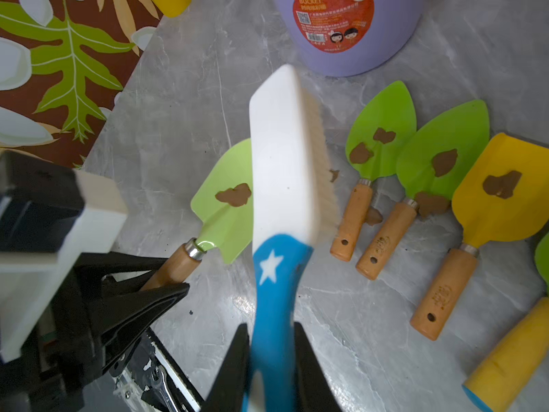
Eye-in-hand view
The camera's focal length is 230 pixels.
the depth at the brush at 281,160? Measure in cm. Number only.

10.5

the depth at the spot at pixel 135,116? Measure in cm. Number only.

45.8

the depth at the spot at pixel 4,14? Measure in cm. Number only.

35.3

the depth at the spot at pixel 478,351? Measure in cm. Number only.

21.8

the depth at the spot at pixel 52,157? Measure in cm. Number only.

48.3

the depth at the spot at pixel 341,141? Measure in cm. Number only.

30.0

